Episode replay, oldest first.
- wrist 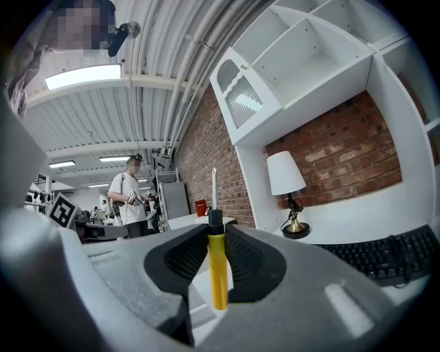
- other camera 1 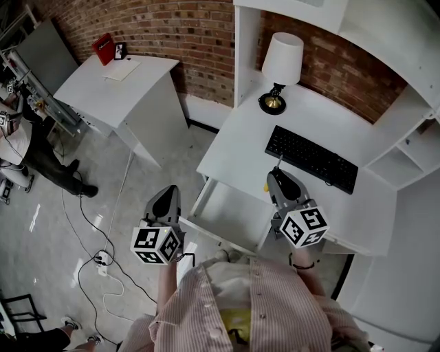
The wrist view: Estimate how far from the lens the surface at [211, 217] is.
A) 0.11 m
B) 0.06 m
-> A) 0.11 m
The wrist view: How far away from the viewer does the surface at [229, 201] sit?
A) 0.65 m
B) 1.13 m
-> B) 1.13 m
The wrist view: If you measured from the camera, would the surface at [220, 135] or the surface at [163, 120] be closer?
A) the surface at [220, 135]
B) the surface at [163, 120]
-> A) the surface at [220, 135]
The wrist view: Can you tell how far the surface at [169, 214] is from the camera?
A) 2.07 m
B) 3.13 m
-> A) 2.07 m
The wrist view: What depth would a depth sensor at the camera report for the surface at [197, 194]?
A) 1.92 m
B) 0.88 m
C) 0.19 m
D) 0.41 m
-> A) 1.92 m
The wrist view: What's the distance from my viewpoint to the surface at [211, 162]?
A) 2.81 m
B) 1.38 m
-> B) 1.38 m
